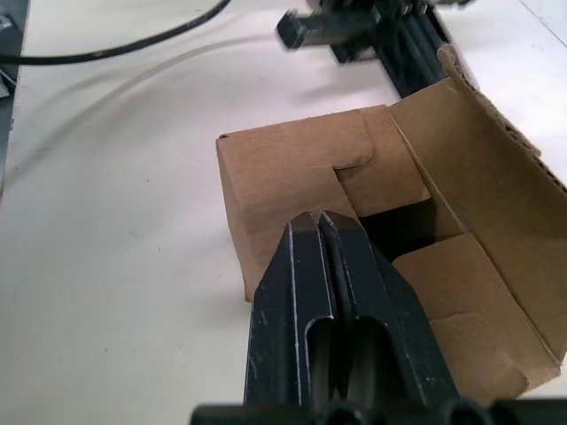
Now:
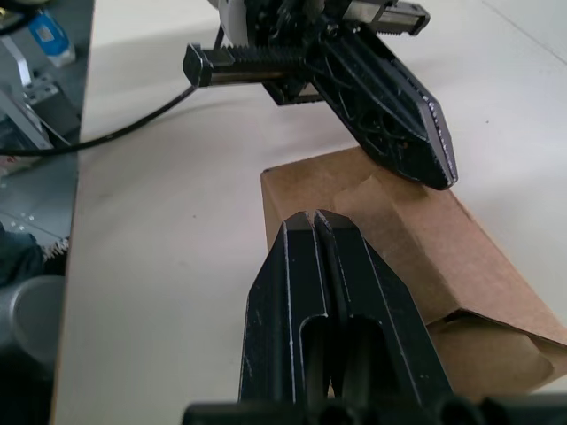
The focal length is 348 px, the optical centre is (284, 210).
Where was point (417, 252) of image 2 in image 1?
moved
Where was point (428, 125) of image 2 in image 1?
moved
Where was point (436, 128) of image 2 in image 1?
moved
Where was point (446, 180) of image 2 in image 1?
moved
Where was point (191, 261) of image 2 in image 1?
[135, 235]
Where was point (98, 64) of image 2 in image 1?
out of view
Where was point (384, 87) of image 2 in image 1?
moved
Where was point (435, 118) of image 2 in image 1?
moved
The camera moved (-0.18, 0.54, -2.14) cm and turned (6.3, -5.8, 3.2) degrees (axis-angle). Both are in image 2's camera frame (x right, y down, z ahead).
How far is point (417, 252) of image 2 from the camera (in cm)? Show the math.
Match in image 1: it moved, so can't triangulate
Depth ≈ 10.0 cm
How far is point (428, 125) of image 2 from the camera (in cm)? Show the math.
Match in image 1: it moved, so can't triangulate
Depth ≈ 11.4 cm
